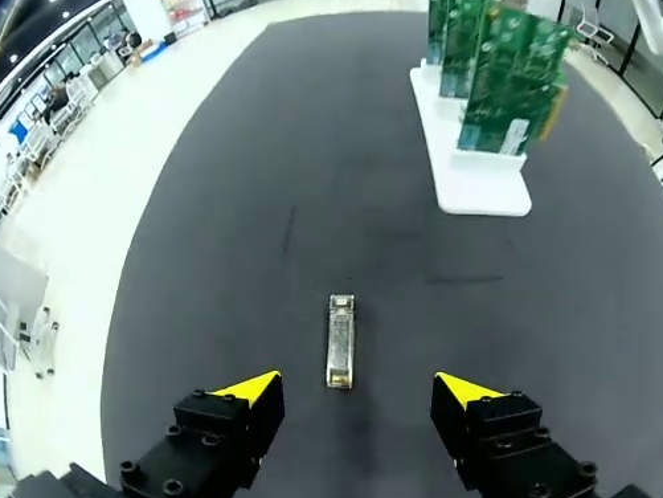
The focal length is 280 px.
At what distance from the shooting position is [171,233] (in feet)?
0.77

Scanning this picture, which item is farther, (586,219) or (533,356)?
(586,219)

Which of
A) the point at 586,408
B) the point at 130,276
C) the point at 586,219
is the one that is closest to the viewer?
the point at 586,408

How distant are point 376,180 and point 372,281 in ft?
0.29

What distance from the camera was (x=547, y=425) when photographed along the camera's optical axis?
0.11 meters

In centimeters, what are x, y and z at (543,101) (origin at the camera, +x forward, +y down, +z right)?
(12.2, -10.1, 13.1)

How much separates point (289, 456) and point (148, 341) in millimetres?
146

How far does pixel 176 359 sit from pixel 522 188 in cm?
30.8

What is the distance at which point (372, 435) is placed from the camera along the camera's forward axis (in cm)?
13.6

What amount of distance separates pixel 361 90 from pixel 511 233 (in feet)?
0.76

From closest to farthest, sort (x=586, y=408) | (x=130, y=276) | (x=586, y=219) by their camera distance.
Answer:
(x=586, y=408)
(x=586, y=219)
(x=130, y=276)

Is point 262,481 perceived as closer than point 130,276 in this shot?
Yes

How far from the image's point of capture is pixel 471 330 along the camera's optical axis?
154mm

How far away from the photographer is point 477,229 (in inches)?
7.34

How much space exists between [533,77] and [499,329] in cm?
16.4

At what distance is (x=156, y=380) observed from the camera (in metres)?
0.17

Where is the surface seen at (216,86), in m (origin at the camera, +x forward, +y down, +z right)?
(0.375, -0.267, -0.196)

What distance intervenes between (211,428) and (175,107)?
525 millimetres

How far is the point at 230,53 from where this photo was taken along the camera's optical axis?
50.9 cm

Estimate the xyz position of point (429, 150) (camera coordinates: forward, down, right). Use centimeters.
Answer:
(22.6, -8.9, 8.4)

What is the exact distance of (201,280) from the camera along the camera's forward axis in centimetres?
20.4

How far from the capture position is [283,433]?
0.14m

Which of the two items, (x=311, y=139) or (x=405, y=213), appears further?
(x=311, y=139)
